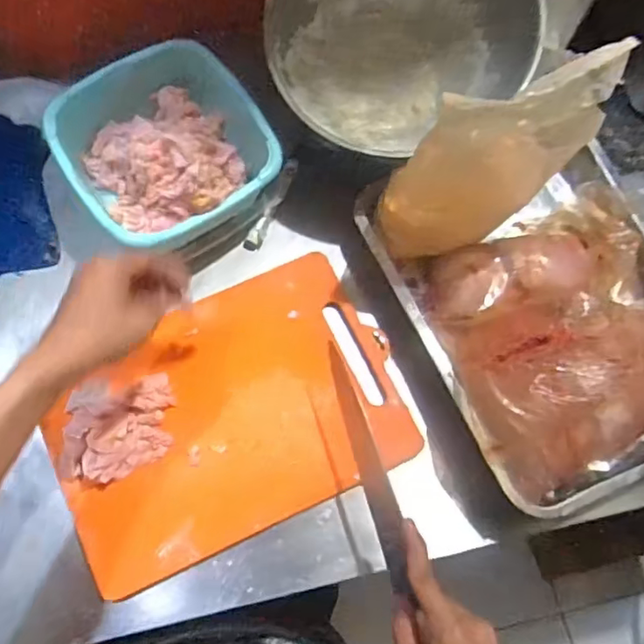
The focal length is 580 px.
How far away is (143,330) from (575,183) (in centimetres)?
52.5

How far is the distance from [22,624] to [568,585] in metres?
1.26

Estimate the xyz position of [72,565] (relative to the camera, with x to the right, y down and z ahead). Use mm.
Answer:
(-245, 239, 528)

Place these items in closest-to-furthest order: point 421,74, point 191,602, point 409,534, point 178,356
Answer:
point 409,534 < point 191,602 < point 178,356 < point 421,74

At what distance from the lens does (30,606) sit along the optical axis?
0.51 meters

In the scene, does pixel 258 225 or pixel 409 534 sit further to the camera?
pixel 258 225

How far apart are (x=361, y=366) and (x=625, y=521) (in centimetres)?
112.2

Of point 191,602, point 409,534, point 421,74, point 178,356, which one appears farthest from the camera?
point 421,74

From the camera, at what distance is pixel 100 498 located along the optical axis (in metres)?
0.53

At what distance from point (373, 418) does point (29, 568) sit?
376 mm

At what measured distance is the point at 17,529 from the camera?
53.0cm

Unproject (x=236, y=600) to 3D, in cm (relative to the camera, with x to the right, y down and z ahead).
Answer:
(-8.3, 27.1, 53.3)

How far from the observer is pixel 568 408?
0.52m

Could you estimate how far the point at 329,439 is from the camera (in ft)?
1.92

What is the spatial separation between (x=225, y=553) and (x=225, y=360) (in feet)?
0.64

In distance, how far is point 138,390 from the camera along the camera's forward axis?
1.843 ft

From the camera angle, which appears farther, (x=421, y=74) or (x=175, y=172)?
(x=421, y=74)

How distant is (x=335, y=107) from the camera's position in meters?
0.69

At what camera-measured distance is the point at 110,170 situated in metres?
0.63

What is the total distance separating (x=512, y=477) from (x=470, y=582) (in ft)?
3.38

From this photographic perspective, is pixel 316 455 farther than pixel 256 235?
No

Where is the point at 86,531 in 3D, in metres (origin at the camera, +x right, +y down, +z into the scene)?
(-0.228, 0.204, 0.526)

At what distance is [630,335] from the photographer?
1.740 ft
